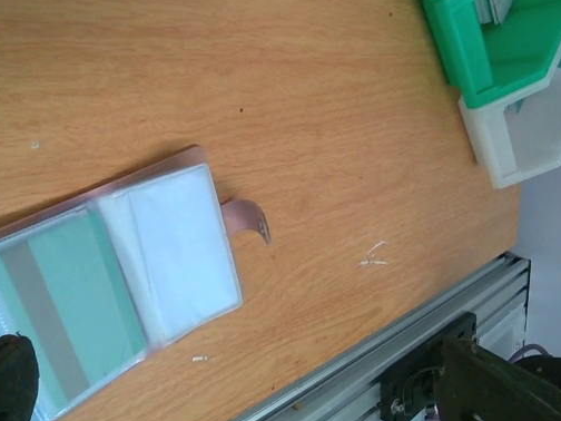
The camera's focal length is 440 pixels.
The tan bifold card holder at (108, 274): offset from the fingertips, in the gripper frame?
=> Left by 7 cm; down by 6 cm; forward by 11 cm
